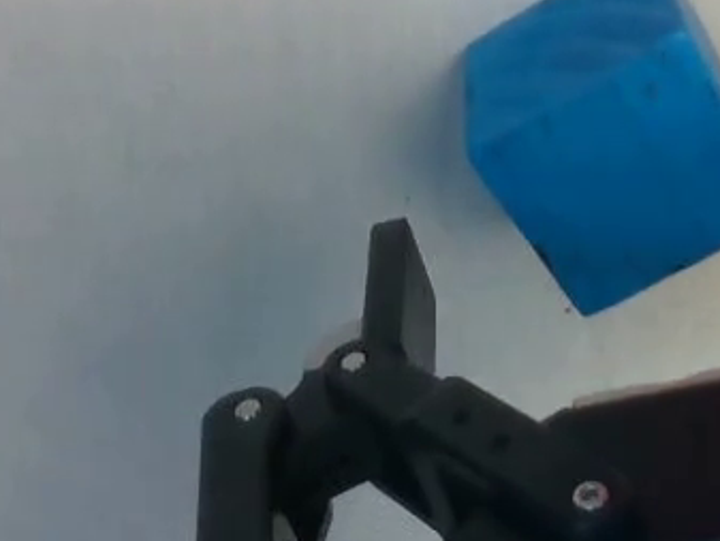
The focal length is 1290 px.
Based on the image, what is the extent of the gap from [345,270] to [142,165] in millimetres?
57

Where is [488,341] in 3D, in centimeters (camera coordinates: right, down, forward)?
(3.5, 1.9, 34.9)

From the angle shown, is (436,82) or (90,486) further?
(90,486)

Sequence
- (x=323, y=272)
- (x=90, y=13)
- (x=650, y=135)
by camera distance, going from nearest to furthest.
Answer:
(x=650, y=135) → (x=90, y=13) → (x=323, y=272)

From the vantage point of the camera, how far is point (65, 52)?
0.31 metres

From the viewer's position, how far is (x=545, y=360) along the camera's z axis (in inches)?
13.87

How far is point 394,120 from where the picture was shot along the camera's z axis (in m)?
0.31

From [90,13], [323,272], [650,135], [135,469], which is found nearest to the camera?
[650,135]

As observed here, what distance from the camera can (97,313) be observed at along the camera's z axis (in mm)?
349

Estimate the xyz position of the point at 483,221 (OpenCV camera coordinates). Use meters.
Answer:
(0.031, -0.012, 0.328)

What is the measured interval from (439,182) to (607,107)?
0.245 ft

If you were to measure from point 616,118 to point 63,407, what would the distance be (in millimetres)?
187

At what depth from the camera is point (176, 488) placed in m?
0.39

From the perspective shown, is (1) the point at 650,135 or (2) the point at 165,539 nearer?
(1) the point at 650,135

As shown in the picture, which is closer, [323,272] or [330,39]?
[330,39]

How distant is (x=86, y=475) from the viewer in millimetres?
383

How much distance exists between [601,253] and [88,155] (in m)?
0.13

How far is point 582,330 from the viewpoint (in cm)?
34.6

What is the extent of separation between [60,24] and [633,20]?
0.422ft

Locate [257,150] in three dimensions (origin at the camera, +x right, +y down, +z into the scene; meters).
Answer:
(-0.025, -0.029, 0.320)

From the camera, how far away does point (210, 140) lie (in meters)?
0.32

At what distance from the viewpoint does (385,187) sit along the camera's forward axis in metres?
0.32
